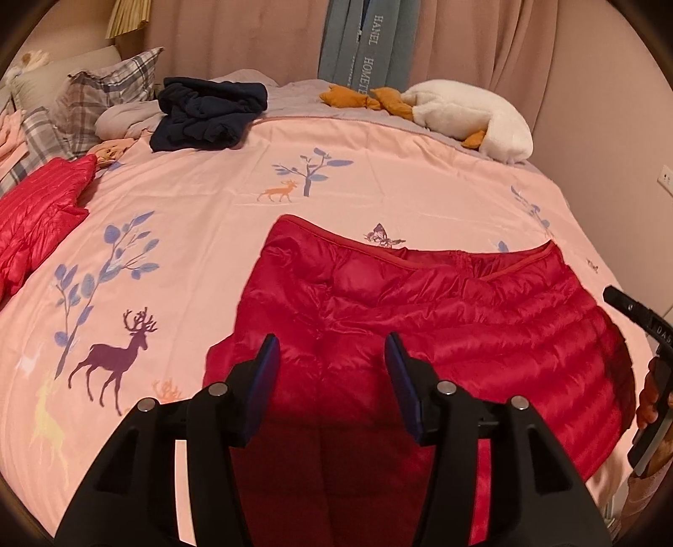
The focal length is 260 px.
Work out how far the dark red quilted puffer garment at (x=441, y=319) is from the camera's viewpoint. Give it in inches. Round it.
Roughly 6 in from the viewpoint.
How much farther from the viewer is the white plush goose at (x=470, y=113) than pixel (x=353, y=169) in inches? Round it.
The white plush goose at (x=470, y=113) sits 4 in further back.
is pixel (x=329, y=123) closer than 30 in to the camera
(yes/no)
yes
